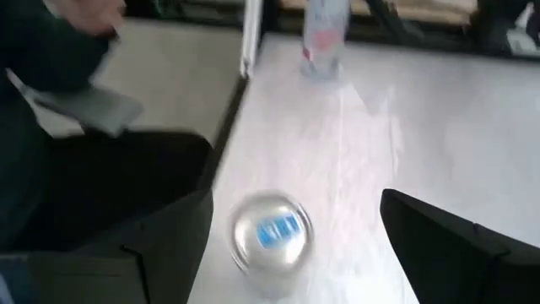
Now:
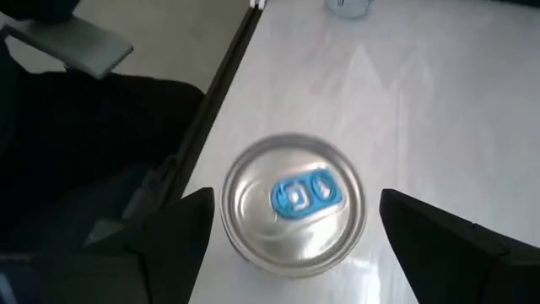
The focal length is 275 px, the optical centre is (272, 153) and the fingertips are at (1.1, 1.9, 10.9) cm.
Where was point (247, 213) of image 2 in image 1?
[245, 241]
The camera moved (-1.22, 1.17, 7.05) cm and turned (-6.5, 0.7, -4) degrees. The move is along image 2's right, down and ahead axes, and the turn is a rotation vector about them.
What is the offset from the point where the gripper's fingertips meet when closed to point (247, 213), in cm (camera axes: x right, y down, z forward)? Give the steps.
In image 1: (245, 241)
Lens distortion: small
Without the rotation = (245, 241) rotated by (6.5, -0.7, 4) degrees = (238, 206)
Parallax in x = 238 - 247 = -9 px, too small to triangulate
Estimated depth ≈ 9.3 cm
Right of the camera = (x - centre x) × depth / focal length = (247 - 272) × 9.3 / 275 = -0.8 cm
Down from the camera = (y - centre y) × depth / focal length = (213 - 153) × 9.3 / 275 = 2.0 cm
Offset = (right, down, depth) - fingertips = (-0.8, 2.0, 9.3) - (1.1, 1.9, 10.9) = (-1.9, 0.1, -1.6) cm
Between the fingers? yes
